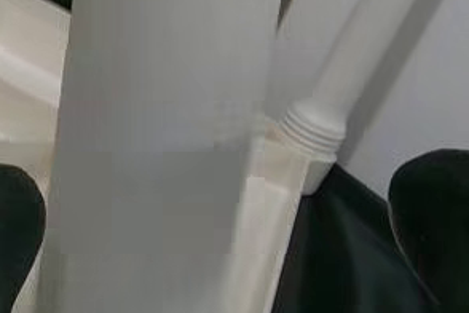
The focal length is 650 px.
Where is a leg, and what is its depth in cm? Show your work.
Pixel: (163, 144)
Endpoints: (60, 110), (253, 139)
Apparent span = √((253 - 60)² + (139 - 110)²) = 195 px
Actual span ≈ 3.2 cm
Distance from the camera = focal length × actual span / apparent span = 650 × 3.2 / 195 = 10.7 cm
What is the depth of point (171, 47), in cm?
9.7
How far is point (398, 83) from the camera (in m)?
0.52
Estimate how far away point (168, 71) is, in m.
0.10
